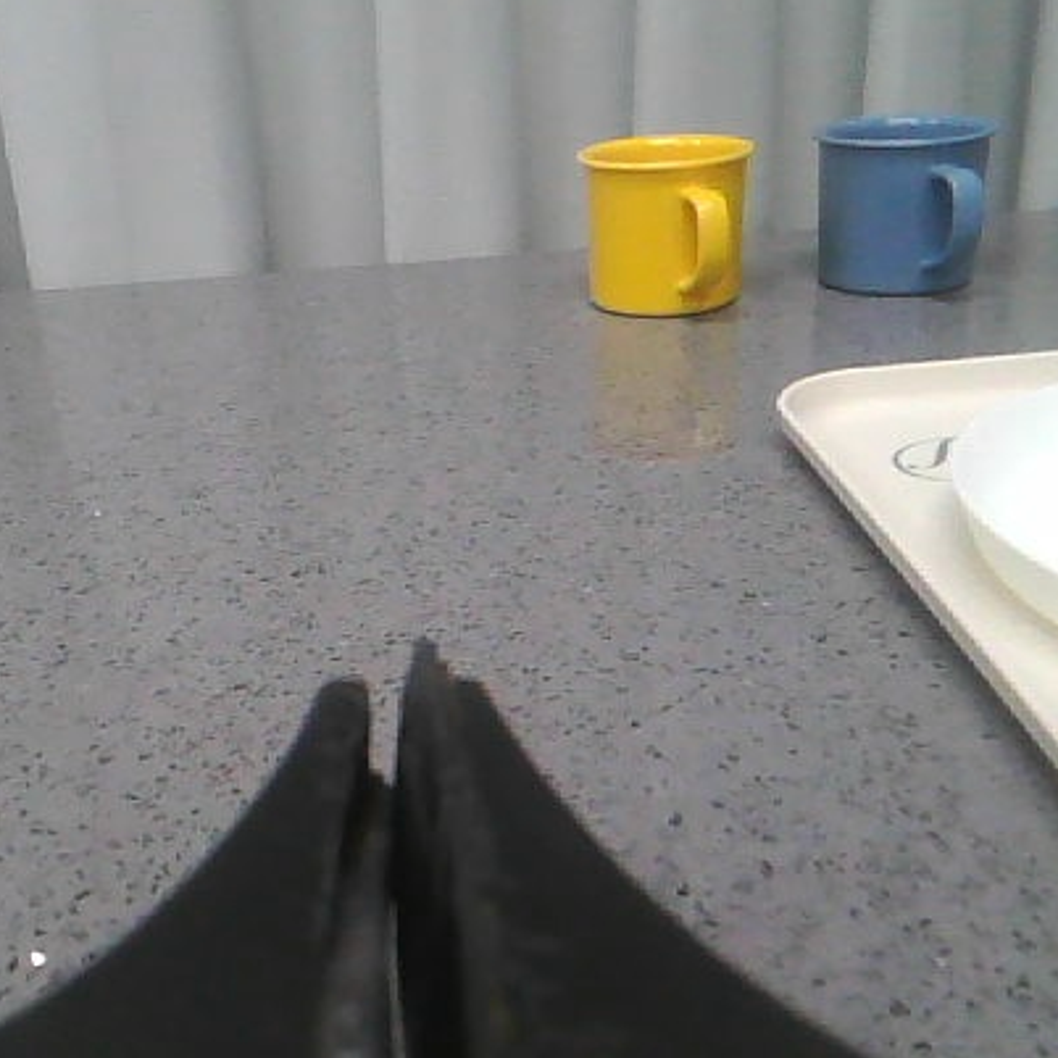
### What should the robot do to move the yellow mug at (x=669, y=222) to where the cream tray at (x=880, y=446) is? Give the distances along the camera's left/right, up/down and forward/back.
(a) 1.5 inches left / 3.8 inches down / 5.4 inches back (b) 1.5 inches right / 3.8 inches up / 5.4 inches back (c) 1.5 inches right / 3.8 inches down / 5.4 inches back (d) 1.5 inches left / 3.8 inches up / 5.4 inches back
c

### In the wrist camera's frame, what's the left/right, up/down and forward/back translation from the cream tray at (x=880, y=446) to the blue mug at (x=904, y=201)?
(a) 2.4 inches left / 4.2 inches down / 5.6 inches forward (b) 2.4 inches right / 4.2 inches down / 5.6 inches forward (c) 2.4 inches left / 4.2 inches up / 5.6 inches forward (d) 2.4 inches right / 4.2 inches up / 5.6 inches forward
d

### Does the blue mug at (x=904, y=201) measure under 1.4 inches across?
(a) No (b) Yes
a

